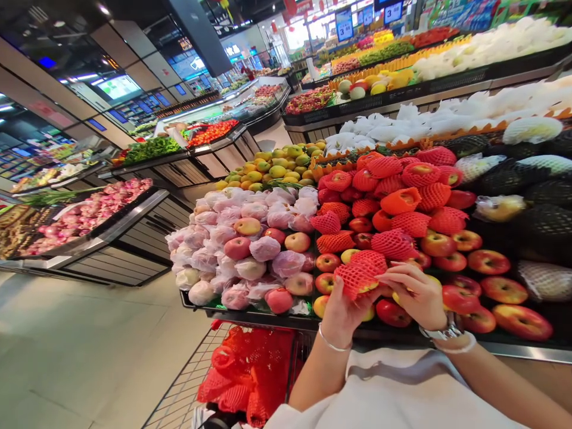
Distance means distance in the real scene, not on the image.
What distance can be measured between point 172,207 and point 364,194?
2289mm

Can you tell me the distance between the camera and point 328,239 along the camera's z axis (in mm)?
536

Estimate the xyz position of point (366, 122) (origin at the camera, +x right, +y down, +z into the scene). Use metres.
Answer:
(0.426, -0.647, 0.976)

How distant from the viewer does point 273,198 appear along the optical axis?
0.77 metres

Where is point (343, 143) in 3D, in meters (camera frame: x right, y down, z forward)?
(0.283, -0.455, 0.897)

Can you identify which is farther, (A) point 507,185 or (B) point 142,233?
(B) point 142,233

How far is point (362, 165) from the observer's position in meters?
0.59

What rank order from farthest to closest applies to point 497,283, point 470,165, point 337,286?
point 470,165 > point 497,283 > point 337,286

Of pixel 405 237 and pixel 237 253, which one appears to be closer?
pixel 405 237

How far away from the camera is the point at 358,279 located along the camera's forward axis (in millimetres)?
292

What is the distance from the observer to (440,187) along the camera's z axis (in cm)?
44.0

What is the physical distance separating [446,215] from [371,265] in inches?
11.04

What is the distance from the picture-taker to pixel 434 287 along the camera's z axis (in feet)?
0.81

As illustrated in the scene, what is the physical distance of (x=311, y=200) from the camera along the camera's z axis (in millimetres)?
642

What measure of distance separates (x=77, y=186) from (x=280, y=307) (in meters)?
7.68

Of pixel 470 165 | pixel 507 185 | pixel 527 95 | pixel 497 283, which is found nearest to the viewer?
pixel 497 283

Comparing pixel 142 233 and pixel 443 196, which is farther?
pixel 142 233

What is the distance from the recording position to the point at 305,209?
0.62 metres

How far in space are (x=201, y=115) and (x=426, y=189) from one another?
21.505 feet

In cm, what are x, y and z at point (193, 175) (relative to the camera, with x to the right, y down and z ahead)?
(-172.8, -98.7, 371.0)

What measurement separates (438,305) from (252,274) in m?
0.43

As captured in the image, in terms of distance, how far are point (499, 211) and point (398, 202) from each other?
0.23m

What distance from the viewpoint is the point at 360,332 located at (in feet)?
1.32
